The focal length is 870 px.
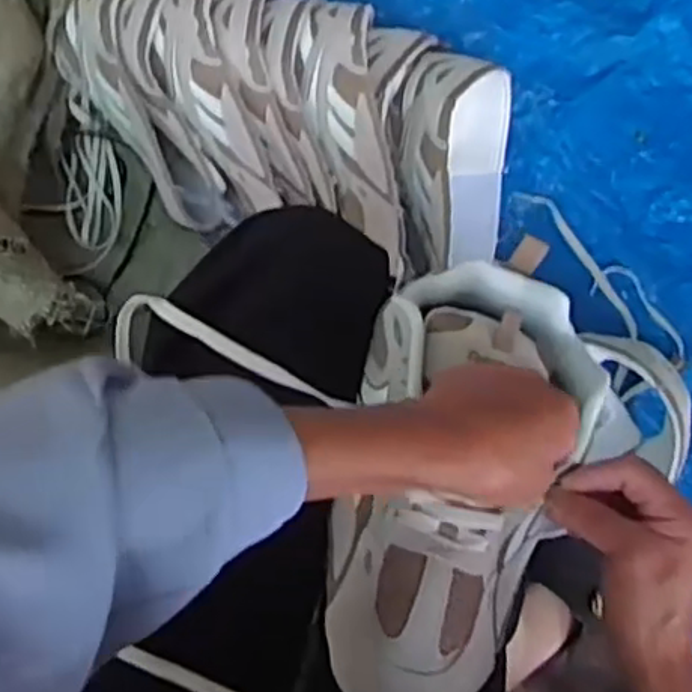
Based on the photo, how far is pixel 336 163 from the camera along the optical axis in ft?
2.486

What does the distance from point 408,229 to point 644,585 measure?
440 mm

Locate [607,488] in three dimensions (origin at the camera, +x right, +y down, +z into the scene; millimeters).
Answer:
(130, 71, 444)

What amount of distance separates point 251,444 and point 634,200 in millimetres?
663

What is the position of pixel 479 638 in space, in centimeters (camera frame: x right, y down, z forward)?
(6.8, 15.0, 45.5)

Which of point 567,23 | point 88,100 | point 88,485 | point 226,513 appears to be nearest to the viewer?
point 88,485

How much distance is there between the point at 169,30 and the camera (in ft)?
2.427

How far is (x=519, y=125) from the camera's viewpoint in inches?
35.12

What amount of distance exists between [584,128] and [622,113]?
4.8cm

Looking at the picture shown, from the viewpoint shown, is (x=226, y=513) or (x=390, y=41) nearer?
(x=226, y=513)

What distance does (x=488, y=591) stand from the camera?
462mm

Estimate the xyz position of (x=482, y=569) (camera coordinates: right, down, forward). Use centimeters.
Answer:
(7.0, 11.6, 45.9)

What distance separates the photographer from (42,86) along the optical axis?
2.649 feet

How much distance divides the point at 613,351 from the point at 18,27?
1.932 ft

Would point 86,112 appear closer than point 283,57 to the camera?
No

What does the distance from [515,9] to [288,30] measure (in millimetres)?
295

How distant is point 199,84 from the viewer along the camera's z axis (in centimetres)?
74.3

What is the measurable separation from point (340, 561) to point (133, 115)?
466mm

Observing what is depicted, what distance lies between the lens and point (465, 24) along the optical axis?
36.10 inches

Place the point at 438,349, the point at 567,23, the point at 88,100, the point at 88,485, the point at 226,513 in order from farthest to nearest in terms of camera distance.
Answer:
1. the point at 567,23
2. the point at 88,100
3. the point at 438,349
4. the point at 226,513
5. the point at 88,485

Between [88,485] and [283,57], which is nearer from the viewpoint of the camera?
[88,485]

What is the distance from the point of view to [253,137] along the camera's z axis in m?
0.752

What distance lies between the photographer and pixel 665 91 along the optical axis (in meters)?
0.891
